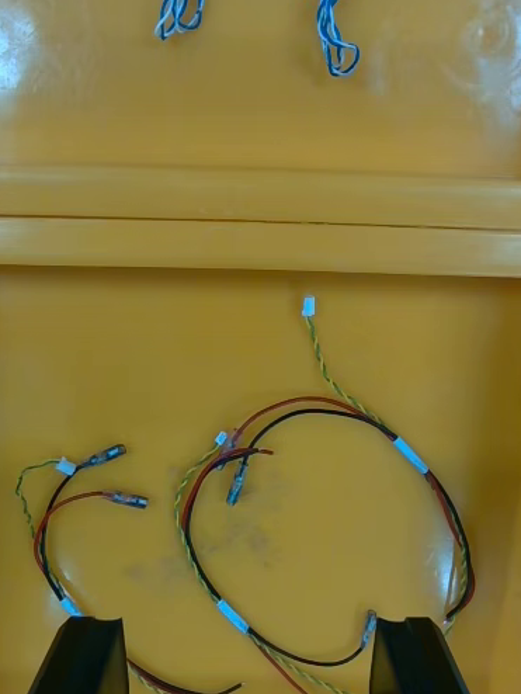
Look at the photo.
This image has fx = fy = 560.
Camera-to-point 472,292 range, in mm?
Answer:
251 millimeters.
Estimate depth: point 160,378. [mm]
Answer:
255 millimeters.
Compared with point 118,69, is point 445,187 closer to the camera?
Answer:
Yes.
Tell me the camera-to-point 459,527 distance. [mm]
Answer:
279 millimeters.
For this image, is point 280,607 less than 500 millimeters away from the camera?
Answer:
Yes.
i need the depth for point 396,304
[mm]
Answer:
251 millimeters.
